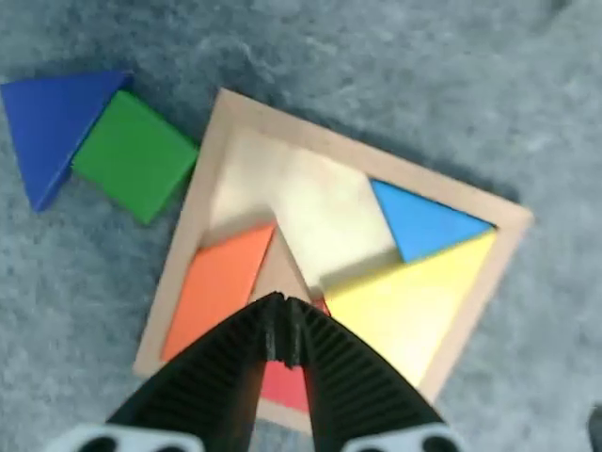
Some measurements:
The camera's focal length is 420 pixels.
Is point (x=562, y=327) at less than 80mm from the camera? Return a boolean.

false

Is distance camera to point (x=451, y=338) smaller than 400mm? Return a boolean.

true

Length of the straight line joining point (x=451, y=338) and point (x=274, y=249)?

78mm

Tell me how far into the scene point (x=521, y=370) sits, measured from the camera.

177mm

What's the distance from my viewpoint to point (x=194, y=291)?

166mm

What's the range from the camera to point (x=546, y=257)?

166mm

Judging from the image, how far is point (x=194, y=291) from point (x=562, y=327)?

148mm

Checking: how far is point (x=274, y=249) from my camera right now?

163mm

